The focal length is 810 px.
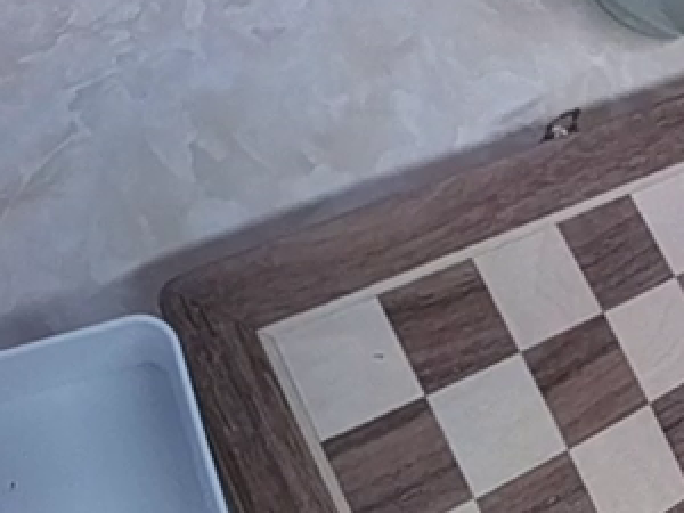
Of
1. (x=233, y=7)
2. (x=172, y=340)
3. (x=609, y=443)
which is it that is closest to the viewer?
(x=172, y=340)

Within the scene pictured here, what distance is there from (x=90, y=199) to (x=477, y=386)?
128 millimetres

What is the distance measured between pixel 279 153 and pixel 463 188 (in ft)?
0.201

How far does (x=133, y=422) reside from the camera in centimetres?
21.2

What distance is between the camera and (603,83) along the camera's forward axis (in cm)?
29.3

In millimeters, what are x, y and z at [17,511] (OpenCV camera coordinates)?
(-88, 69, 199)

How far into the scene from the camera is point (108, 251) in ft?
0.770

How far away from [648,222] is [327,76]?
4.59 inches

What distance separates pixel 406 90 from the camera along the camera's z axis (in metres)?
0.275

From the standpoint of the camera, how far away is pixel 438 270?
0.731 feet

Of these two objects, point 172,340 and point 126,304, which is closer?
point 172,340

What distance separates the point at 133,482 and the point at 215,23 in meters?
0.157

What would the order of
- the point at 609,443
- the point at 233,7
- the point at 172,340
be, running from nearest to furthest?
1. the point at 172,340
2. the point at 609,443
3. the point at 233,7

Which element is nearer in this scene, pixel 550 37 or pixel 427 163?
pixel 427 163

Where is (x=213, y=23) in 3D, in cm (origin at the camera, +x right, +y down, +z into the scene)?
(-4.4, -8.2, 27.2)

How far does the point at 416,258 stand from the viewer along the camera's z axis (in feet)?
0.732

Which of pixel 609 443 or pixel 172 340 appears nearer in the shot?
pixel 172 340

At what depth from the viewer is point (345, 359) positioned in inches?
8.21

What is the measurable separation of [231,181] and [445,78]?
0.284 feet

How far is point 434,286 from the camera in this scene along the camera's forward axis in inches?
8.70

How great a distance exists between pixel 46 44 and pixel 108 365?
120 mm

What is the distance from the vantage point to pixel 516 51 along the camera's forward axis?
11.44 inches

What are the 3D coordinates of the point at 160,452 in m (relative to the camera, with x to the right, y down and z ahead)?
(-0.049, 0.053, 0.211)
